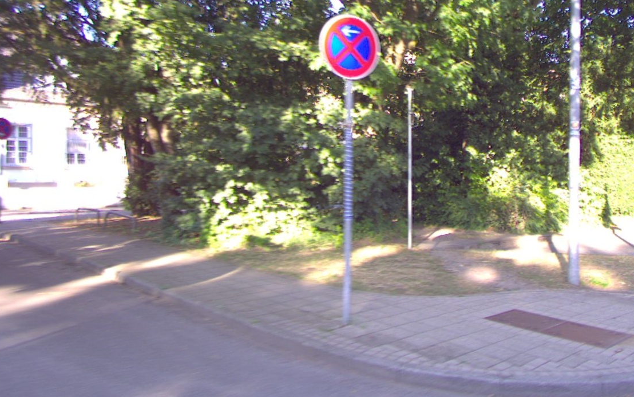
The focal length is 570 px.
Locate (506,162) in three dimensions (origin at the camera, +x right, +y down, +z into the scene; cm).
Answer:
(507, -92, 1485)

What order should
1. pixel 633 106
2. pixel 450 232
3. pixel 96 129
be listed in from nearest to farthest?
pixel 450 232 → pixel 633 106 → pixel 96 129

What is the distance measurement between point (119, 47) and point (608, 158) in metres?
13.4

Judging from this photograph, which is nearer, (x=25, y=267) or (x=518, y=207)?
(x=25, y=267)

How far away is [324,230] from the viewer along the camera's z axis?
11.3 meters

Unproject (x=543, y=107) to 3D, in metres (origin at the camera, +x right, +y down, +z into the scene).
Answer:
(6.99, -2.70, 17.09)

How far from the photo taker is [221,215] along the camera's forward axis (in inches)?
436

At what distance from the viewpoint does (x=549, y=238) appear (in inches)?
517

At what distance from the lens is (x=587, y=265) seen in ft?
29.2

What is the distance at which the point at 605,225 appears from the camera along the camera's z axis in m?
15.1

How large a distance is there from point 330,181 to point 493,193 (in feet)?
16.9

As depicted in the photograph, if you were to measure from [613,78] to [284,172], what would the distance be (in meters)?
11.2

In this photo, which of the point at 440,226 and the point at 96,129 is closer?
the point at 440,226

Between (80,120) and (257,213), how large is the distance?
28.5 feet

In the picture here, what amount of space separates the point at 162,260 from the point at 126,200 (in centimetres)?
1040

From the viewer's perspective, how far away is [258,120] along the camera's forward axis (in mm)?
10230

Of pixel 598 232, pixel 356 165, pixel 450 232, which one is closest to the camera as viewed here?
pixel 356 165

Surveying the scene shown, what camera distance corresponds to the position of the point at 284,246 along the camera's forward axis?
34.5 ft

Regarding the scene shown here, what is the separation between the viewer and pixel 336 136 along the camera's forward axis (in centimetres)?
1277

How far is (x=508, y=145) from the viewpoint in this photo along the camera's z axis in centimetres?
1599

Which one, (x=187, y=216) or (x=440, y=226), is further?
(x=440, y=226)

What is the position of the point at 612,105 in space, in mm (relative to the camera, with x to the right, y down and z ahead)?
(8805, -2677, 16359)

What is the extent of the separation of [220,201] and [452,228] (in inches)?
239
